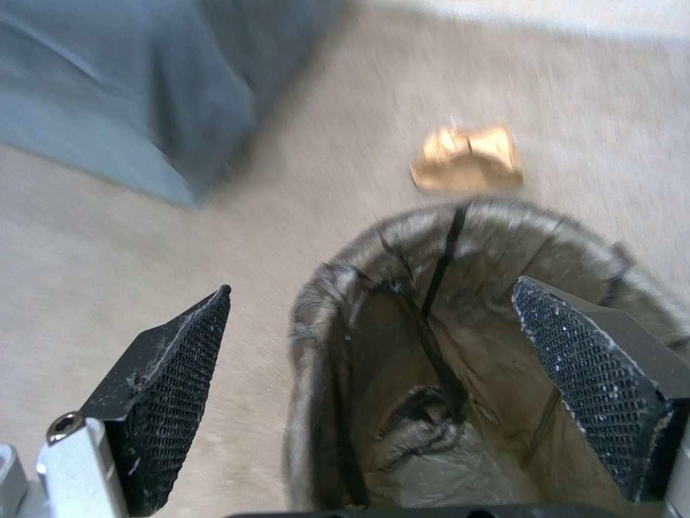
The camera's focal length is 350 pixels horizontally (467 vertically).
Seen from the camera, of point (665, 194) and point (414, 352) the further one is point (665, 194).
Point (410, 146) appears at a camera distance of 29.6 inches.
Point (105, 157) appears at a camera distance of 26.3 inches.
